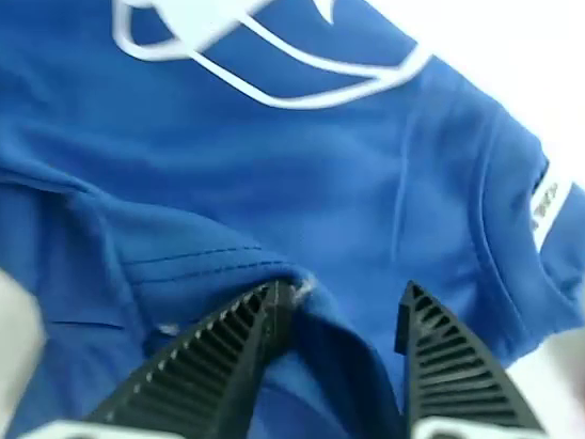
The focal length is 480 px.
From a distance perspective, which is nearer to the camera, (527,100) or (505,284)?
(505,284)

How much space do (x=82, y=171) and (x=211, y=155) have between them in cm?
4.1

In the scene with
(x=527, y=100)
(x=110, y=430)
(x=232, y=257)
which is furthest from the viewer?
(x=527, y=100)

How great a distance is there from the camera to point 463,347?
0.330 feet

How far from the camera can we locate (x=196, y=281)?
147mm

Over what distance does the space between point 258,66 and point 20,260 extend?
0.099m

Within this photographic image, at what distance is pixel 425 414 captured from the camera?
0.268ft

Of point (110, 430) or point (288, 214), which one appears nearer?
point (110, 430)

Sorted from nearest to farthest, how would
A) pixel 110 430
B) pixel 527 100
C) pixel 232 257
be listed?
pixel 110 430
pixel 232 257
pixel 527 100

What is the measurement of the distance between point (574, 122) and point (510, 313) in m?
0.090

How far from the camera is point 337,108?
0.164m

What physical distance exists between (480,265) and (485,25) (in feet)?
0.317

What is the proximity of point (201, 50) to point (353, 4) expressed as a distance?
0.055 m

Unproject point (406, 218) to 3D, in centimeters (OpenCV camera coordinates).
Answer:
(3.9, 0.0, 16.3)

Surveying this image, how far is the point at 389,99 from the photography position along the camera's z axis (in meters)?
0.165

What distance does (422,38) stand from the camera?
18.4 centimetres

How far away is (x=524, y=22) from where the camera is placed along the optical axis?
0.190m

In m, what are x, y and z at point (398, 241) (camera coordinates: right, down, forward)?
(0.036, 0.008, 0.163)

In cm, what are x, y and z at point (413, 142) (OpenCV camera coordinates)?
(4.2, -2.6, 16.5)

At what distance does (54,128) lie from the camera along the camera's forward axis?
158 millimetres

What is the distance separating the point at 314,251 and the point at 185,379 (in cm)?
7.6

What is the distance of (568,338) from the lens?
18.6 cm
